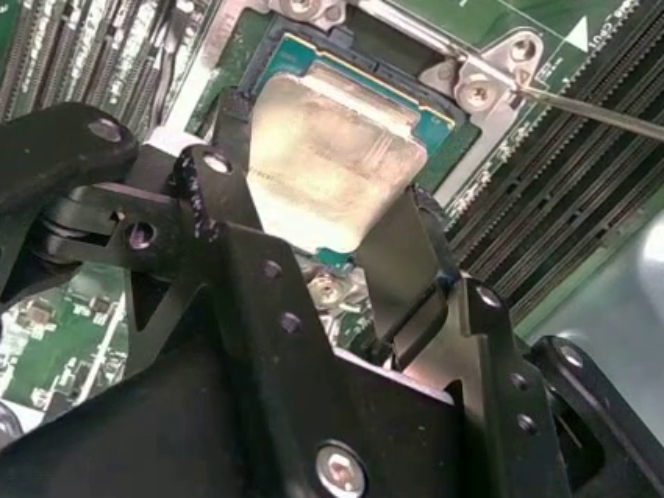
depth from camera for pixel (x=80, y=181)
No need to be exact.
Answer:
9 cm
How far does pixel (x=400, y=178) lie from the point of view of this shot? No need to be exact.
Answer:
15 cm
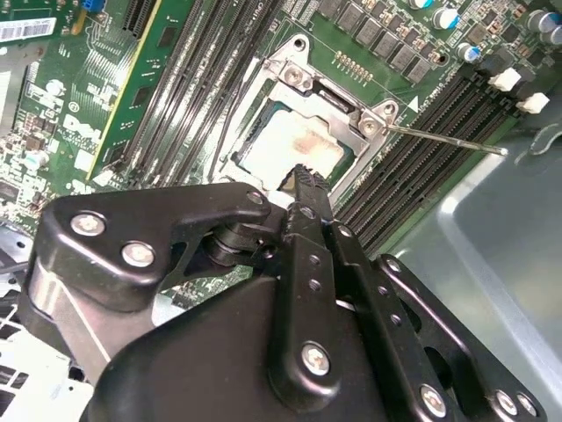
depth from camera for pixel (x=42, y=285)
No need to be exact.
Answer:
7 cm
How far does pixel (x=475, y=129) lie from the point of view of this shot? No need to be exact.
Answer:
18 cm
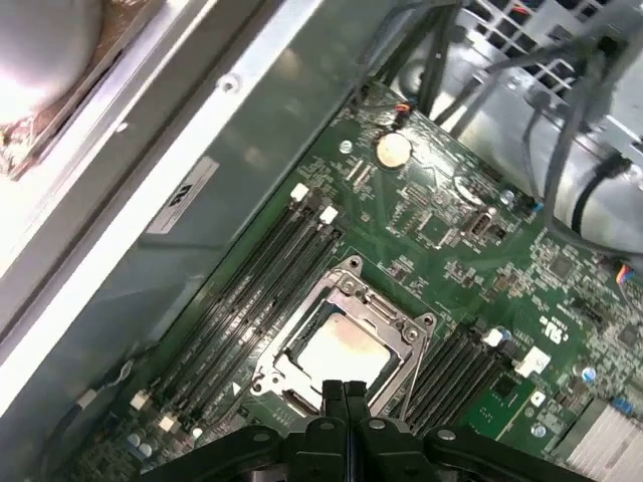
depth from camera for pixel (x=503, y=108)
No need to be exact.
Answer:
25 cm
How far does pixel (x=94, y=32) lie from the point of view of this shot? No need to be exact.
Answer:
25 cm
